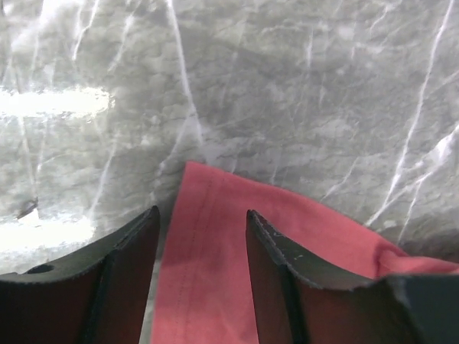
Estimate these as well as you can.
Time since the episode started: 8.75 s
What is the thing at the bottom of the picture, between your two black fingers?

It is a piece of pinkish-red cloth.

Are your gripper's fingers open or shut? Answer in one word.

Open

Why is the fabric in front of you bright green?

The fabric isn't green; it is a pinkish red.

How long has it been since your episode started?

8.75 seconds

